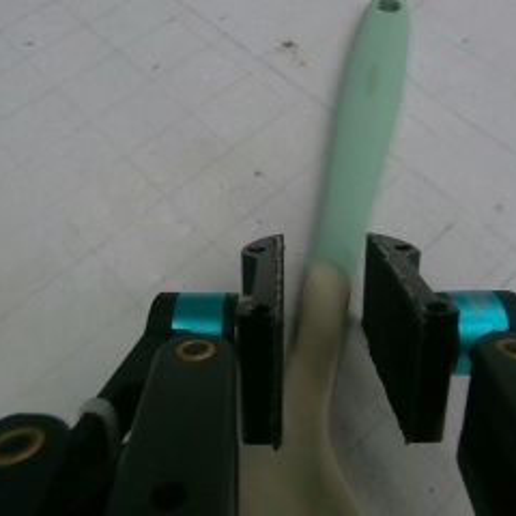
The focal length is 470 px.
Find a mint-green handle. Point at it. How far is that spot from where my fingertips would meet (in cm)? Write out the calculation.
Where the fingertips would meet: pixel (313, 284), depth ≈ 11.2 cm
Mint-green handle: pixel (377, 59), depth ≈ 14.4 cm
Forward = object depth - fingertip depth = 14.4 - 11.2 = 3.2 cm
Right of the fingertips ≈ 2.2 cm
Down from the fingertips ≈ -6.8 cm
Straight-line distance = sqrt(forward^2 + right^2 + down^2) = sqrt(3.2^2 + 2.2^2 + (-6.8)^2) = 7.8 cm
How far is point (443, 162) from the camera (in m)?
0.13
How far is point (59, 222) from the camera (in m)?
0.12
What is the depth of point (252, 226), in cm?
11.9
